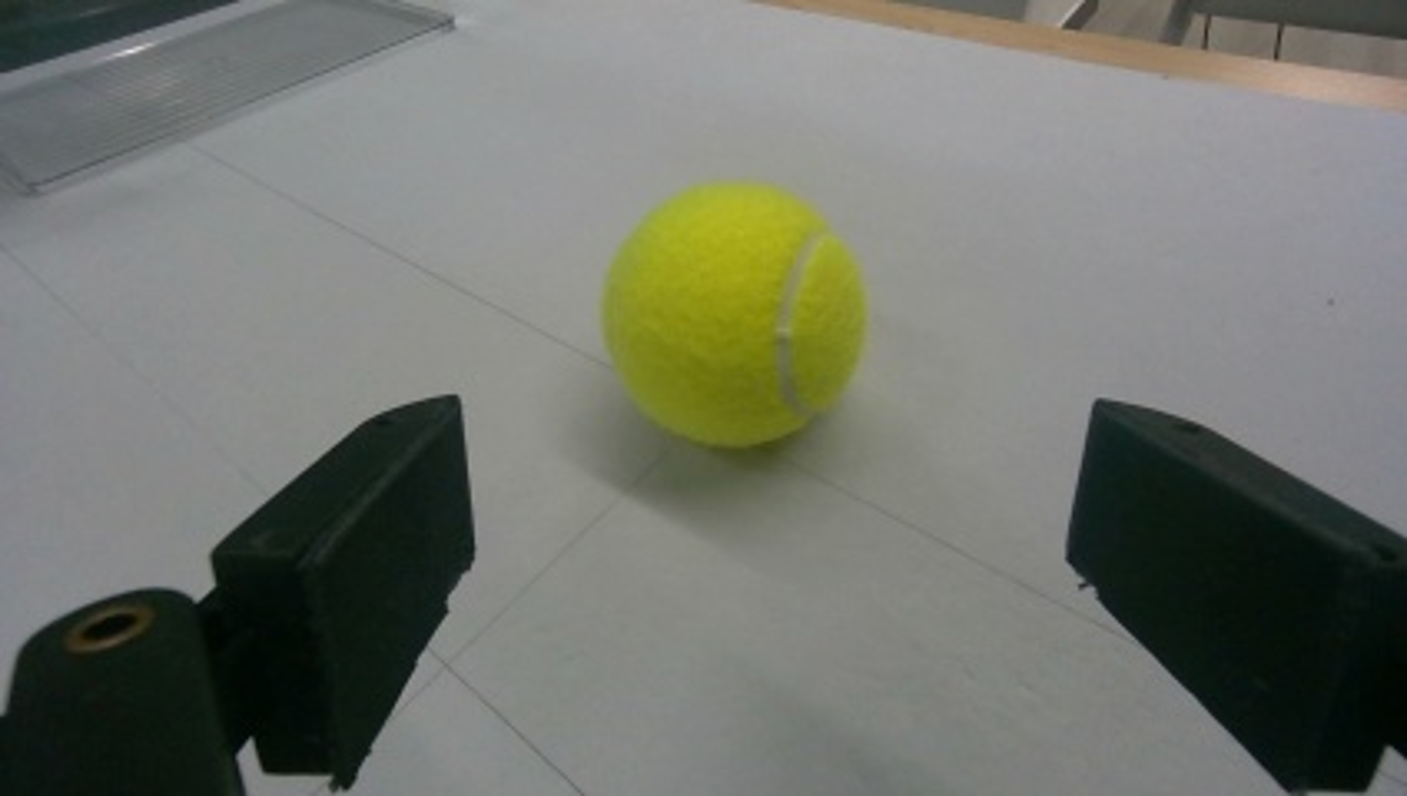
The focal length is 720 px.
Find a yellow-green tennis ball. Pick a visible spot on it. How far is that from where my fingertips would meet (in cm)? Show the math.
Where the fingertips would meet: pixel (759, 439), depth ≈ 11.2 cm
Yellow-green tennis ball: pixel (735, 290), depth ≈ 15.7 cm
Ahead = object depth − fingertip depth = 15.7 − 11.2 = 4.5 cm
Right of the fingertips ≈ -0.2 cm
Down from the fingertips ≈ -3.0 cm
Total distance = √(ahead² + right² + down²) = √(4.5² + (-0.2)² + (-3.0)²) = 5.4 cm
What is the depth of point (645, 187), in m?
0.30
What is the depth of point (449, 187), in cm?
31.4
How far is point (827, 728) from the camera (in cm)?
14.7
